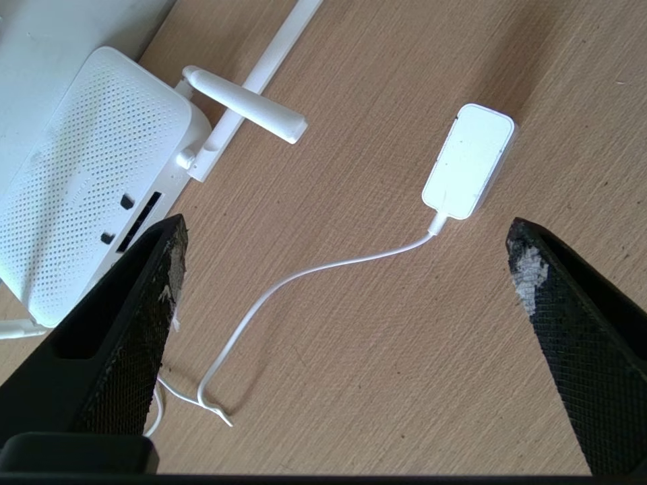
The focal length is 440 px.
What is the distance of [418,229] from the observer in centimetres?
30.1

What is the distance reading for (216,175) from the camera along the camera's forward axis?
0.345 m

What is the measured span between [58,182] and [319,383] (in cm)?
26.1

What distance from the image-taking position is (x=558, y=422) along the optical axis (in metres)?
0.258

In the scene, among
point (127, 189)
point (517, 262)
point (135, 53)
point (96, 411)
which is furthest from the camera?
point (135, 53)

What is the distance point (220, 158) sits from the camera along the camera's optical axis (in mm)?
346

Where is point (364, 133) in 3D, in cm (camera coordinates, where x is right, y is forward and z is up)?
(3.0, 32.5, 8.1)

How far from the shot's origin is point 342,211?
320 mm

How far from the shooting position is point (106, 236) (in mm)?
320

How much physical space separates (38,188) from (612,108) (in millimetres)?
425

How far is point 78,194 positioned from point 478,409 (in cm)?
32.8

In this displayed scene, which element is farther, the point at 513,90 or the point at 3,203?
the point at 3,203

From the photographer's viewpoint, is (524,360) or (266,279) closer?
(524,360)

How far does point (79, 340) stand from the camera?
80mm

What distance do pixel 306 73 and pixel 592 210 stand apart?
222 millimetres

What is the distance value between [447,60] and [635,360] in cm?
28.2

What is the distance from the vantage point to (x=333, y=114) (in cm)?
33.4

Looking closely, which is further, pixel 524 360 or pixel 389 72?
pixel 389 72

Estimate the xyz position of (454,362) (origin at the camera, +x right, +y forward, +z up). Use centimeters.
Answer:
(8.4, 28.1, -7.7)

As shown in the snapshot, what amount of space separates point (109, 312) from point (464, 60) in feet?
0.993

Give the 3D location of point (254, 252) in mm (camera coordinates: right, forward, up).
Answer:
(-53, 334, -8)

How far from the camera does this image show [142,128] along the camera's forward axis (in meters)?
0.325

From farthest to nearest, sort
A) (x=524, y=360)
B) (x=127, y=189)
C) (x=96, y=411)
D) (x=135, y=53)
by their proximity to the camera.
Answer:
1. (x=135, y=53)
2. (x=127, y=189)
3. (x=524, y=360)
4. (x=96, y=411)
